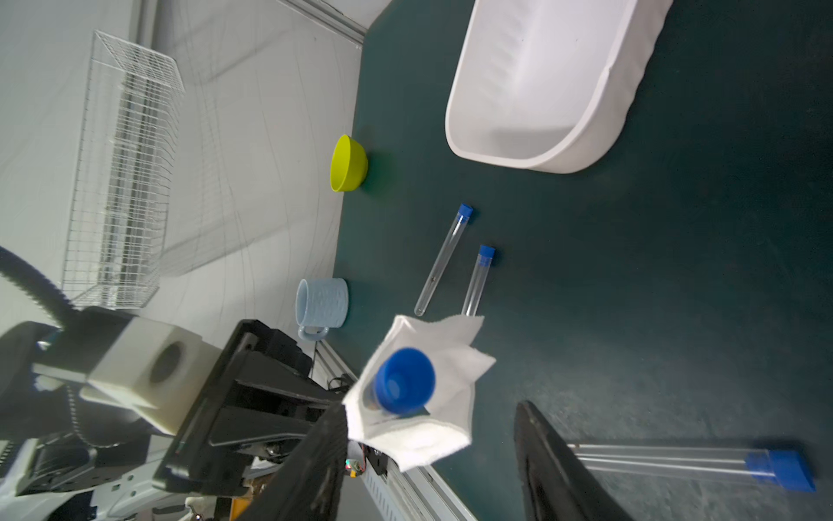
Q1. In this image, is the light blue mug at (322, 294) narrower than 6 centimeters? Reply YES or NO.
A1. NO.

